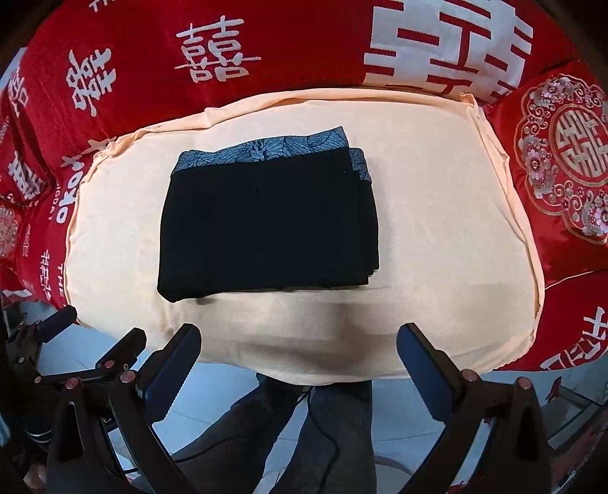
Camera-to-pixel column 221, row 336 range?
From the lens, pixel column 221, row 336 is about 35.3 cm away.
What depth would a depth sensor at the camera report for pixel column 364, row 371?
The estimated depth of pixel column 364, row 371 from the camera is 31.4 cm.
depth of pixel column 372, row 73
The depth of pixel column 372, row 73 is 31.3 cm.
